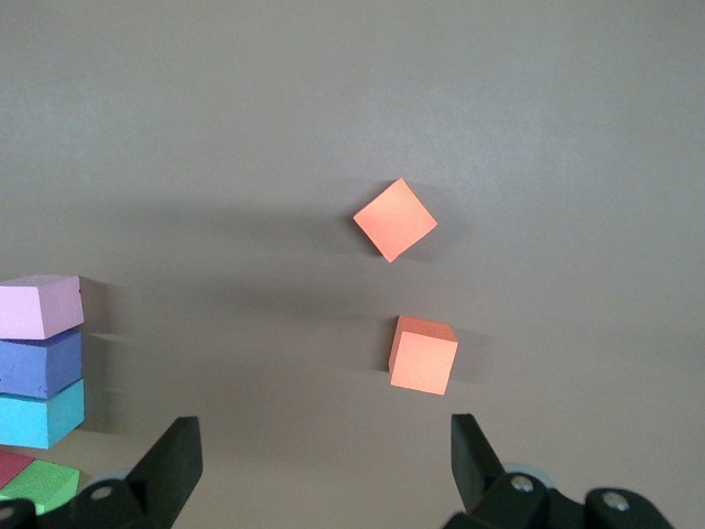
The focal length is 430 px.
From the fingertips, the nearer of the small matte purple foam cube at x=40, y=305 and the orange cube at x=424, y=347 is the orange cube.
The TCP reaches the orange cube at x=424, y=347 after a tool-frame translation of 8.6 cm right, 5.8 cm down and 27.5 cm forward.
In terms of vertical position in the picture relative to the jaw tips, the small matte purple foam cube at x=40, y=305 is further up.
